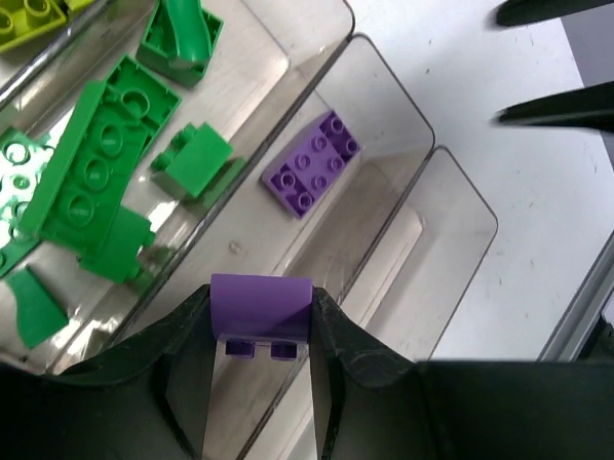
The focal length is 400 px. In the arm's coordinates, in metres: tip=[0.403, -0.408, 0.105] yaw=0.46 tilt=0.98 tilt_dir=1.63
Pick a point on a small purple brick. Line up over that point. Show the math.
Small purple brick: at (262, 300)
Going straight down, the gripper lands at: (263, 295)
Error right in the picture ≈ -0.009 m
Error up in the picture ≈ 0.001 m
Picture right, in the arm's axes = (cos(yaw), sin(yaw)) = (cos(0.46), sin(0.46)) = (0.896, 0.444)
Picture up, in the arm's axes = (-sin(yaw), cos(yaw)) = (-0.444, 0.896)
Move = error right × picture right + error up × picture up = -0.009 × (0.896, 0.444) + 0.001 × (-0.444, 0.896) = (-0.009, -0.003) m
Target = tip + move = (0.403, -0.408) + (-0.009, -0.003) = (0.394, -0.411) m
Distance to move = √((-0.009)² + (-0.003)²) = 0.009 m
Lined up before the move (within 0.02 m)? 0.009 < 0.02, so yes
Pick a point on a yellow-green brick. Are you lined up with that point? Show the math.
Yellow-green brick: at (8, 21)
Going straight down, the gripper lands at: (263, 295)
Error right in the picture ≈ -0.083 m
Error up in the picture ≈ 0.109 m
Picture right, in the arm's axes = (cos(yaw), sin(yaw)) = (cos(0.46), sin(0.46)) = (0.896, 0.444)
Picture up, in the arm's axes = (-sin(yaw), cos(yaw)) = (-0.444, 0.896)
Move = error right × picture right + error up × picture up = -0.083 × (0.896, 0.444) + 0.109 × (-0.444, 0.896) = (-0.123, 0.061) m
Target = tip + move = (0.403, -0.408) + (-0.123, 0.061) = (0.280, -0.347) m
Distance to move = √((-0.123)² + 0.061²) = 0.137 m
Lined up (within 0.02 m)? 0.137 ≥ 0.02, so no
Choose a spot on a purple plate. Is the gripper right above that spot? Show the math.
Purple plate: at (315, 165)
Going straight down, the gripper lands at: (263, 295)
Error right in the picture ≈ 0.068 m
Error up in the picture ≈ 0.066 m
Picture right, in the arm's axes = (cos(yaw), sin(yaw)) = (cos(0.46), sin(0.46)) = (0.896, 0.444)
Picture up, in the arm's axes = (-sin(yaw), cos(yaw)) = (-0.444, 0.896)
Move = error right × picture right + error up × picture up = 0.068 × (0.896, 0.444) + 0.066 × (-0.444, 0.896) = (0.032, 0.089) m
Target = tip + move = (0.403, -0.408) + (0.032, 0.089) = (0.435, -0.319) m
Distance to move = √(0.032² + 0.089²) = 0.095 m
Lined up (within 0.02 m)? 0.095 ≥ 0.02, so no
